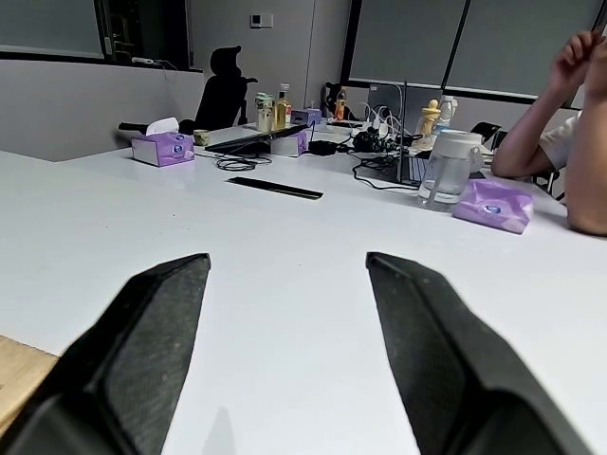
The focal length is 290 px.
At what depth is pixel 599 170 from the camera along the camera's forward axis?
0.532m

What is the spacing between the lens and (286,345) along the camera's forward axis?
10.31 inches

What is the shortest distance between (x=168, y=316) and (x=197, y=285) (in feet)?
0.062

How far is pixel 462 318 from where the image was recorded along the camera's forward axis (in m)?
0.060

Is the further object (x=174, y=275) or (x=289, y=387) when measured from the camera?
(x=289, y=387)

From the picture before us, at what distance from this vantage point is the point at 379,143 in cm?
103.1

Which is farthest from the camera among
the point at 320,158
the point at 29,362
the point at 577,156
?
the point at 320,158

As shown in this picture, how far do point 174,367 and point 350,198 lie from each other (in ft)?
1.868

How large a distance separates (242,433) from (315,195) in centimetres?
47.0

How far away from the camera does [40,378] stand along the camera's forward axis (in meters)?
0.192

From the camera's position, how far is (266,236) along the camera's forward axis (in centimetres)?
43.1

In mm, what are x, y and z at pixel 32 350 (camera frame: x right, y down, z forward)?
(-193, 78, 207)

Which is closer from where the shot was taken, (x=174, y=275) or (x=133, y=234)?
(x=174, y=275)

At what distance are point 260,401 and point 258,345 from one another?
51 mm

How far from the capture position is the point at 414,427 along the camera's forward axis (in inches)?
2.72

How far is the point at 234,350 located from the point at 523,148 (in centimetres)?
92.7

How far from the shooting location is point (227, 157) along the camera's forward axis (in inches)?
31.05

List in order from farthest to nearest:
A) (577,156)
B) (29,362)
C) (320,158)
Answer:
(320,158), (577,156), (29,362)

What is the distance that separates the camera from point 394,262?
0.084m

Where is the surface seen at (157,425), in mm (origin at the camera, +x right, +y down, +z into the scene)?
(-32, 42, 67)

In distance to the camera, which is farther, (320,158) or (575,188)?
(320,158)

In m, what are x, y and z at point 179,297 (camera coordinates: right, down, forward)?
(-0.032, 0.015, 0.079)
